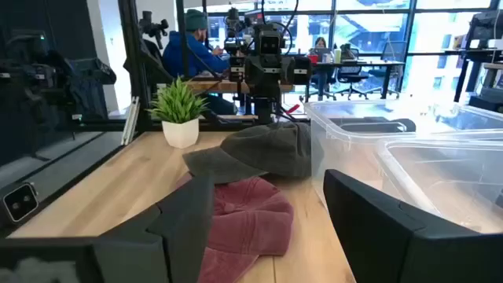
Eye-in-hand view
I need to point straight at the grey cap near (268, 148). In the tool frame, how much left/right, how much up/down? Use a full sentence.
To line the gripper up with the grey cap near (268, 148) in its own frame, it should move 0.021 m right and 0.117 m down.

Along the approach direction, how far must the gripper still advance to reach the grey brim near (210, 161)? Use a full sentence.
Ignoring sideways offset, the grey brim near (210, 161) is ahead of the fingertips along the gripper's pointing direction by 0.323 m.

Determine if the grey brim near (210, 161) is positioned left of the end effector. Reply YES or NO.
YES.

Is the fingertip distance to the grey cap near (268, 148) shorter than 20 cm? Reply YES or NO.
NO.

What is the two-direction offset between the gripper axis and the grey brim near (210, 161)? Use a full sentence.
Aligning the claw with the grey brim near (210, 161) in gripper coordinates takes 0.083 m left and 0.138 m down.

